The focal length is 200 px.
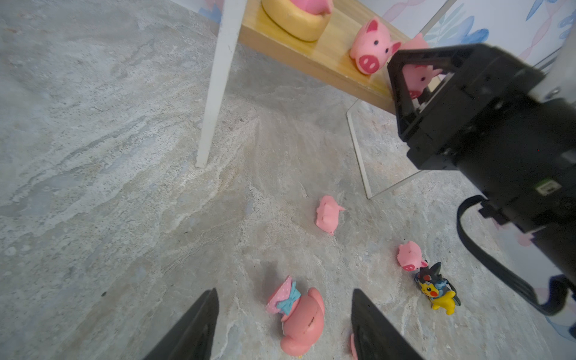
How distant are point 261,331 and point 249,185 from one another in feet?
0.49

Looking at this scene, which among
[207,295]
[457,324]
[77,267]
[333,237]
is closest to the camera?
[207,295]

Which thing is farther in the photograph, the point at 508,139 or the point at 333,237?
the point at 333,237

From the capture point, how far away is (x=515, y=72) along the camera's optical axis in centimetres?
9.6

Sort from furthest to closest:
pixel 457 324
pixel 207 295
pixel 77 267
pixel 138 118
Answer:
pixel 457 324, pixel 138 118, pixel 77 267, pixel 207 295

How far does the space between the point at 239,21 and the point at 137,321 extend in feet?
0.72

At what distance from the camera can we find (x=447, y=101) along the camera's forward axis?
0.12 meters

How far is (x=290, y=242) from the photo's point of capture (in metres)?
0.25

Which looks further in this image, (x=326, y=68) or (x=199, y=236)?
(x=199, y=236)

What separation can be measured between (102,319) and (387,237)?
1.188 ft

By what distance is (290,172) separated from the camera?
0.30 metres

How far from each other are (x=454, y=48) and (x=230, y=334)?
271mm

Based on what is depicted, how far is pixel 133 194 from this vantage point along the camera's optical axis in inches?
7.92

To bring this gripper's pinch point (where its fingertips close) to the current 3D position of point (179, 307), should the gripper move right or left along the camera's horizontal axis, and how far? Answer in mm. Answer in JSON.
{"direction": "left", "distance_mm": 93}

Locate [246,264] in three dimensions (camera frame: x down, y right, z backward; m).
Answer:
(0.083, -0.041, -0.219)

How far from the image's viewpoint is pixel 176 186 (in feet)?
0.73

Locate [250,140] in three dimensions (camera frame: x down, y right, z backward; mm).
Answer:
(-58, -49, -296)

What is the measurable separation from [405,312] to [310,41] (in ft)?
1.11

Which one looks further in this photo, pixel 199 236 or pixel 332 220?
pixel 332 220

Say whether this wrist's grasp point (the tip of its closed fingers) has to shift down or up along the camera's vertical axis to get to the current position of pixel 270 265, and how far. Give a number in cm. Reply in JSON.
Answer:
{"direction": "down", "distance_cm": 3.7}

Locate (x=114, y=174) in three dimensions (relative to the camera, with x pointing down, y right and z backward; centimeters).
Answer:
(-0.8, -16.9, -20.2)

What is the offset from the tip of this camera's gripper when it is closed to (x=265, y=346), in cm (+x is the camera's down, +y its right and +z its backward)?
(9.7, -1.7, -9.8)

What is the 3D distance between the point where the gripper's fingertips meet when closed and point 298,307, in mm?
117

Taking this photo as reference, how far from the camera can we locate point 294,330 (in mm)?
182

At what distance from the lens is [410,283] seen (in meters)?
0.31

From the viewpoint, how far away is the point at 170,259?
0.628ft

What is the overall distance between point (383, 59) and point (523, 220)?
0.13m
